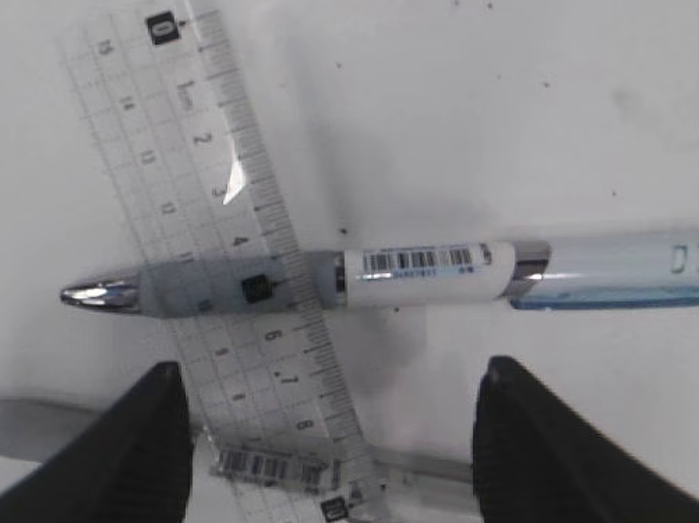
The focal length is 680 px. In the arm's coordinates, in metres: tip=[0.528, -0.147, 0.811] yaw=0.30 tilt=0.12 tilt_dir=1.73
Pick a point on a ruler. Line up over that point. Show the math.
Ruler: pixel (223, 248)
Where the gripper would land: (326, 337)
Error right in the image: about -0.020 m
Error up in the image: about 0.019 m
Image right, in the arm's axes = (cos(yaw), sin(yaw)) = (cos(0.30), sin(0.30)) = (0.955, 0.296)
Image up, in the arm's axes = (-sin(yaw), cos(yaw)) = (-0.296, 0.955)
Move = error right * image right + error up * image up = -0.020 * (0.955, 0.296) + 0.019 * (-0.296, 0.955) = (-0.025, 0.012) m
Target = tip + move = (0.528, -0.147) + (-0.025, 0.012) = (0.503, -0.135) m
Distance to move = sqrt((-0.025)^2 + 0.012^2) = 0.028 m
Already lined up (within 0.02 m)? 0.028 >= 0.02, so no
